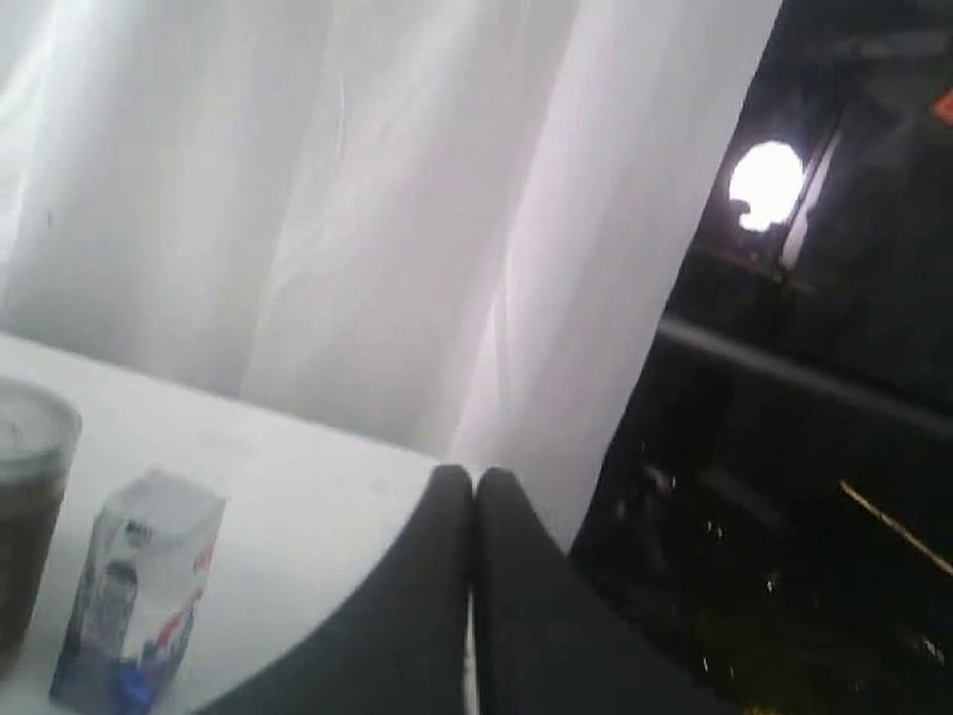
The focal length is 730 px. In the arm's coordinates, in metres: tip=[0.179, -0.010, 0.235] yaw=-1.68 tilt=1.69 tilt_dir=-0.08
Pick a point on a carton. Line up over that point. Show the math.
Carton: at (139, 589)
Going straight down, the gripper lands: below the image
Error right in the image ≈ -0.105 m
Error up in the image ≈ 0.199 m
Image right, in the arm's axes = (cos(yaw), sin(yaw)) = (cos(-1.68), sin(-1.68)) = (-0.109, -0.994)
Image up, in the arm's axes = (-sin(yaw), cos(yaw)) = (0.994, -0.109)
Move = error right × image right + error up × image up = -0.105 × (-0.109, -0.994) + 0.199 × (0.994, -0.109) = (0.209, 0.083) m
New position = tip + move = (0.179, -0.010) + (0.209, 0.083) = (0.388, 0.073) m
Length of the move = √(0.209² + 0.083²) = 0.225 m
Lined up already (within 0.02 m)? 0.225 ≥ 0.02, so no
